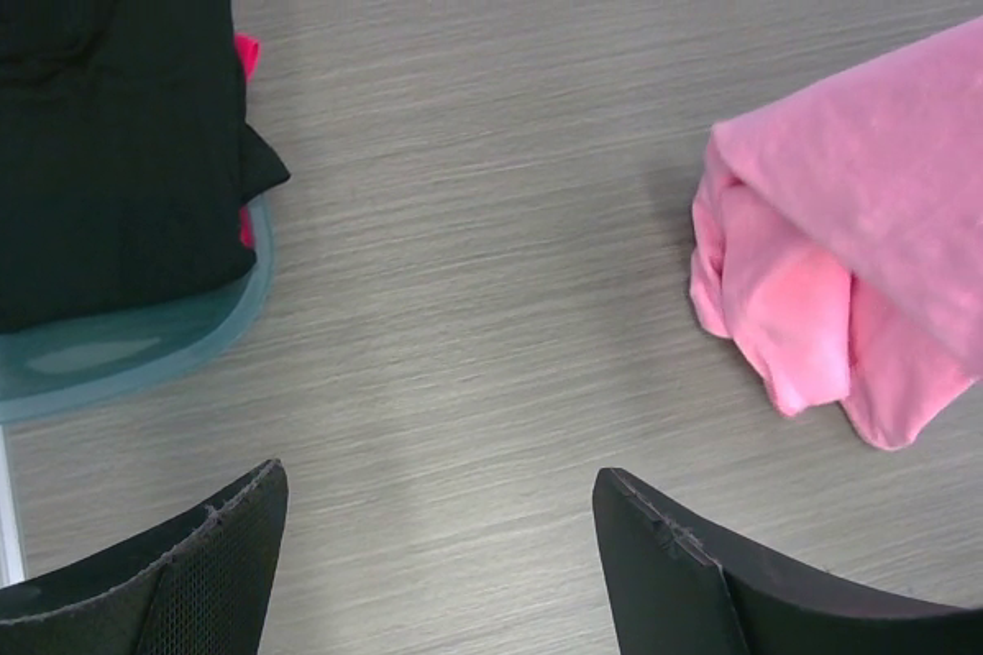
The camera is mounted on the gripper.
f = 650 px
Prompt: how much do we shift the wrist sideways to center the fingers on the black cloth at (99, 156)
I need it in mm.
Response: 214 left

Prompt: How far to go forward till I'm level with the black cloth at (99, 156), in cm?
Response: 28

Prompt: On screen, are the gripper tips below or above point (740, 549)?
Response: above

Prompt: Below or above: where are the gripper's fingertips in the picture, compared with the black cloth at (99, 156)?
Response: below

